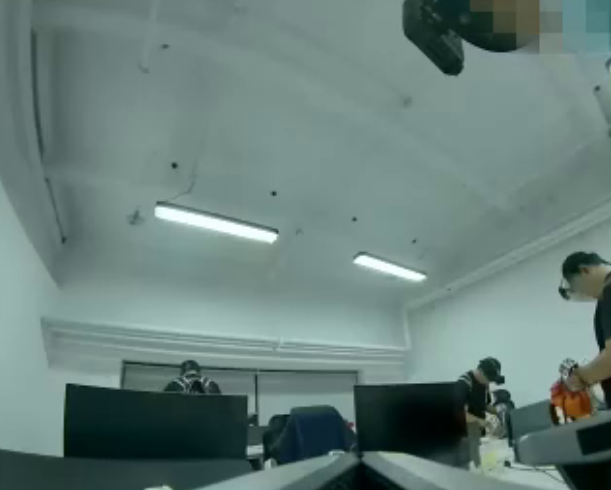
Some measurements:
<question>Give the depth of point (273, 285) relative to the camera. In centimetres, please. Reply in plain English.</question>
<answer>The distance from the camera to point (273, 285) is 406.2 centimetres.</answer>
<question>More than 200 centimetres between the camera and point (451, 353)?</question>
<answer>Yes.</answer>
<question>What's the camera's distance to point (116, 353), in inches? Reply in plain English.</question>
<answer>The camera sees point (116, 353) at a depth of 120.2 inches.</answer>
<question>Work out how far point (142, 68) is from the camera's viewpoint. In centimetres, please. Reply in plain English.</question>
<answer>From the viewpoint of this photo, point (142, 68) is 175.6 centimetres away.</answer>
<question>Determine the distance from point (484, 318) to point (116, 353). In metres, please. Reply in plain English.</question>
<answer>The vector from point (484, 318) to point (116, 353) has a length of 4.613 metres.</answer>
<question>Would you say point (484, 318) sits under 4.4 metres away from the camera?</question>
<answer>Yes.</answer>
